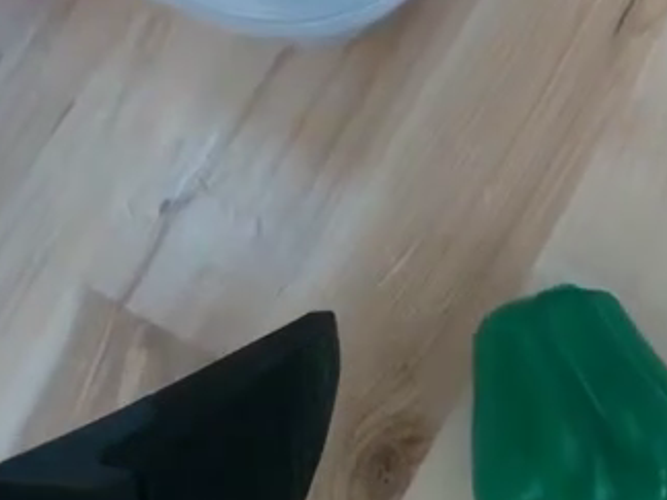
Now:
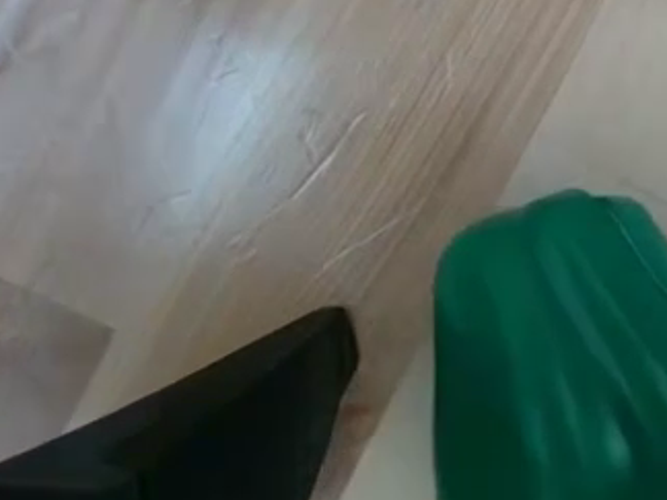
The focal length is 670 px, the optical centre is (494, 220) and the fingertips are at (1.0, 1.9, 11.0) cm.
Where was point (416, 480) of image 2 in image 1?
[458, 484]
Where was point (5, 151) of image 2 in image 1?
[190, 250]
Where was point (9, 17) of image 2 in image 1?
[201, 164]
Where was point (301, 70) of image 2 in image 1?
[384, 202]
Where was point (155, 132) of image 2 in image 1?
[286, 241]
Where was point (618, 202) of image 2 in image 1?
[598, 294]
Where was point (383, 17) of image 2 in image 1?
[438, 170]
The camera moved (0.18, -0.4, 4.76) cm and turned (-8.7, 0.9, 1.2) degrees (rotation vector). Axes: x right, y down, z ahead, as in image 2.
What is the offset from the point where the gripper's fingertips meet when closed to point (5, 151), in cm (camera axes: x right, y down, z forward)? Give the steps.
In image 1: (190, 250)
Lens distortion: small
Without the rotation = (190, 250) rotated by (8.7, -0.9, -1.2) degrees = (176, 154)
Shift in x = 176 - 5 = 171 px
Pixels from centre = 176 - 494 = -318 px
Depth = (focal length * move right - pixels from centre * move ahead) / shift = (670 * 0.18 - (-318) * 4.76) / 171 = (120.6 - (-1513.68)) / 171 = 1634.28 / 171 = 9.6 cm
Right of the camera = (x - centre x) * depth / focal length = (5 - 494) * 9.6 / 670 = -7.0 cm
Down from the camera = (y - centre y) * depth / focal length = (151 - 220) * 9.6 / 670 = -1.0 cm
From the fingertips = (right, down, depth) - fingertips = (-7.0, -1.0, 9.6) - (1.0, 1.9, 11.0) = (-8.0, -2.9, -1.4) cm
Between the fingers? no
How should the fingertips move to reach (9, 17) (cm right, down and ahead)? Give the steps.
In image 1: (201, 164)
Lens distortion: small
Without the rotation = (201, 164) rotated by (8.7, -0.9, -1.2) degrees = (179, 65)
Shift in x = 179 - 9 = 170 px
Pixels from centre = 179 - 494 = -315 px
Depth = (focal length * move right - pixels from centre * move ahead) / shift = (670 * 0.18 - (-315) * 4.76) / 170 = (120.6 - (-1499.4)) / 170 = 1620 / 170 = 9.5 cm
Right of the camera = (x - centre x) * depth / focal length = (9 - 494) * 9.5 / 670 = -6.9 cm
Down from the camera = (y - centre y) * depth / focal length = (17 - 220) * 9.5 / 670 = -2.9 cm
From the fingertips = (right, down, depth) - fingertips = (-6.9, -2.9, 9.5) - (1.0, 1.9, 11.0) = (-7.9, -4.8, -1.5) cm
Between the fingers? no
